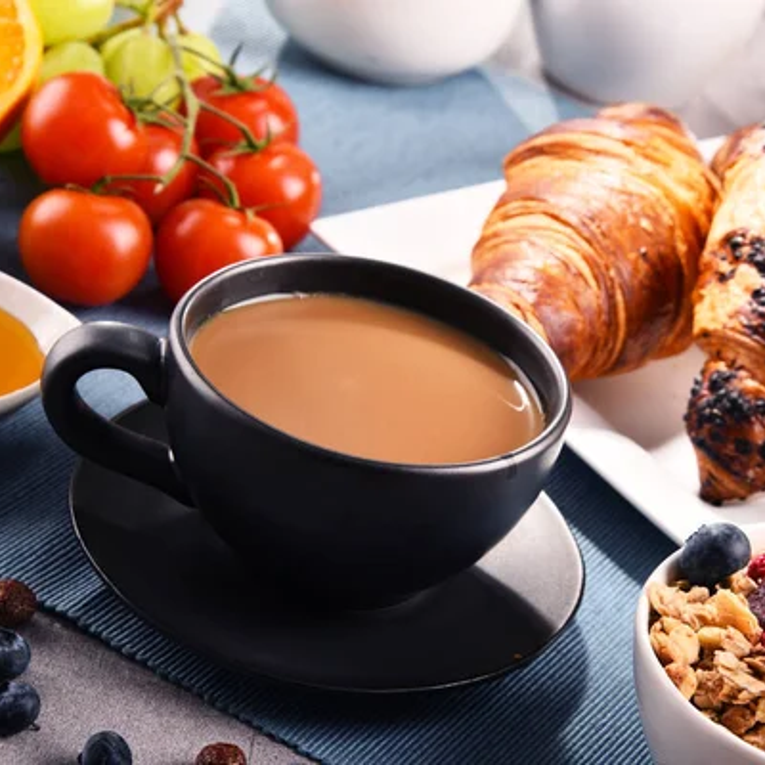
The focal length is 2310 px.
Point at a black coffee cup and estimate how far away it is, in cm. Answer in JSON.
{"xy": [295, 477], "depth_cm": 51.7}
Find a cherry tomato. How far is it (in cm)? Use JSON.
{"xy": [85, 245], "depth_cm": 67.8}
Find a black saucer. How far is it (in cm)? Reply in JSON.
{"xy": [301, 633], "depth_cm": 54.5}
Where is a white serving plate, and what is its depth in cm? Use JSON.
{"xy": [658, 396], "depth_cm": 72.0}
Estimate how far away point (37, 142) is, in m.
0.716
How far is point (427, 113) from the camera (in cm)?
88.8
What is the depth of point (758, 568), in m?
0.564
